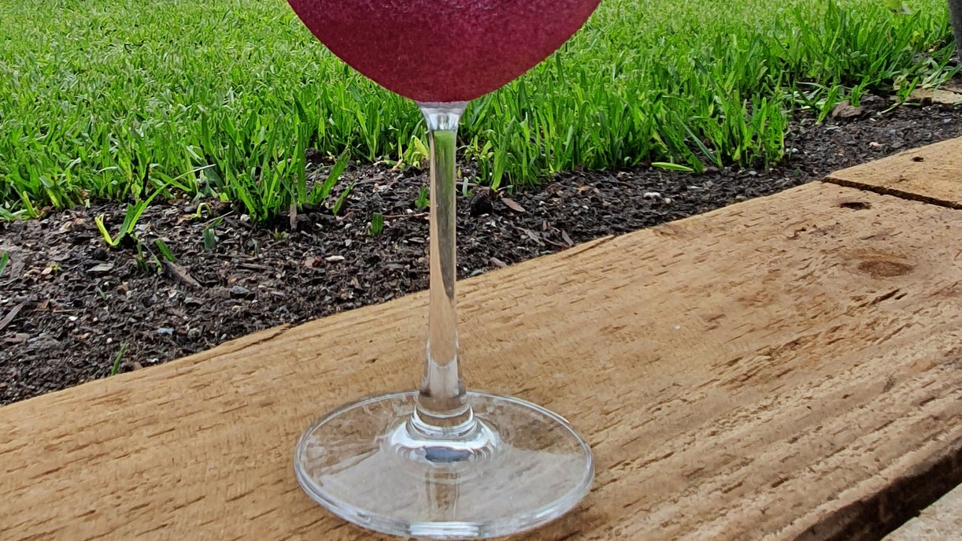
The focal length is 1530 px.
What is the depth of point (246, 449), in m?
0.377
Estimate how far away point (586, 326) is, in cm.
43.6
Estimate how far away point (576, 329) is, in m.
0.435
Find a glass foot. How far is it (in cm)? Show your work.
Location: (445, 468)
Endpoints: (294, 464), (593, 471)
Size in pixels = sqrt((593 - 294)**2 + (471 - 464)**2) = 299 px
Real size ~ 7.2 cm
Depth = focal length * real size / size in pixels = 1530 * 7.2 / 299 = 36.8 cm
